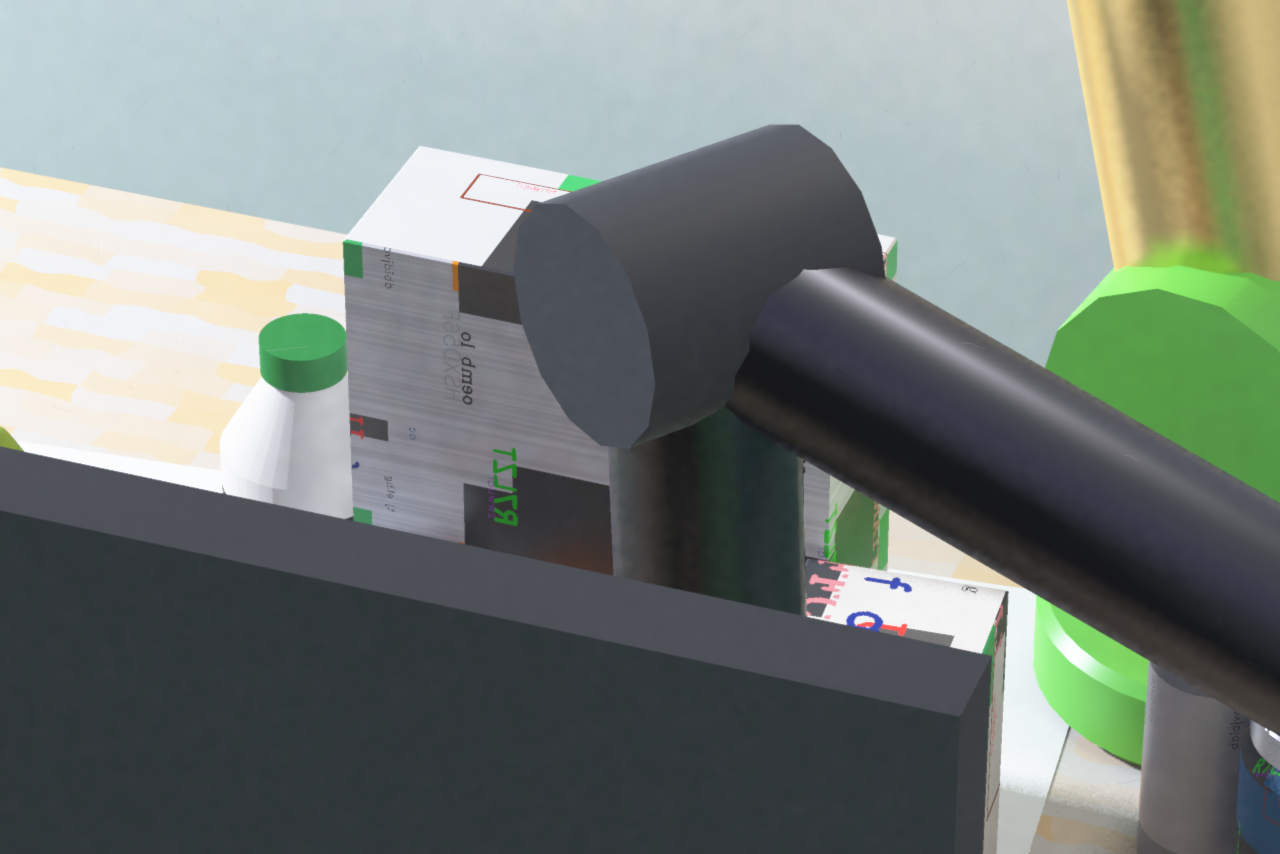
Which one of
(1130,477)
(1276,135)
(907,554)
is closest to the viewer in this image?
(1130,477)

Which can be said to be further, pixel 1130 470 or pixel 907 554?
pixel 907 554

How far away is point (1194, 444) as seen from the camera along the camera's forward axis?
1.72m

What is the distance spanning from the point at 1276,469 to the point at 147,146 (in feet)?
2.37

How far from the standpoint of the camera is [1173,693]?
66.74 inches

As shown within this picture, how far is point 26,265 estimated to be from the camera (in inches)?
81.35

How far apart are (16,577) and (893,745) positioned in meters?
0.18

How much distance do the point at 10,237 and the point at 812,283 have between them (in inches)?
29.28

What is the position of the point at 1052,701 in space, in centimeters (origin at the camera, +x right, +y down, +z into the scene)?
(14.4, 9.6, 181.1)

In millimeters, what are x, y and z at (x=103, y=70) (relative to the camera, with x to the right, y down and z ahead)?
(-235, -156, 2262)

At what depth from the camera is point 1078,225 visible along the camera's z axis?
6.983 ft

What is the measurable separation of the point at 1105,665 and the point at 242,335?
16.32 inches

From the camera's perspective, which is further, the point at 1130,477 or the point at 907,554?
the point at 907,554

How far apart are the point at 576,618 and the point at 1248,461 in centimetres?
77.6

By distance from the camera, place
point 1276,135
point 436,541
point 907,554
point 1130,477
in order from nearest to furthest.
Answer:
point 436,541
point 1130,477
point 1276,135
point 907,554

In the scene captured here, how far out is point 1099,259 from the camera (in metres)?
2.13

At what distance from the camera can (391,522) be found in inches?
68.13

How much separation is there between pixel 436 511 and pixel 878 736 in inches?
30.69

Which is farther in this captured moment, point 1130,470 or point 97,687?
point 1130,470

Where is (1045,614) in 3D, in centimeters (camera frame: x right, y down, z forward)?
(14.2, 6.6, 181.0)

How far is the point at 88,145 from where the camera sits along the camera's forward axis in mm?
2287

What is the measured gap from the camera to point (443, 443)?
67.11 inches

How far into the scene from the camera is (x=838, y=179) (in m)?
1.42
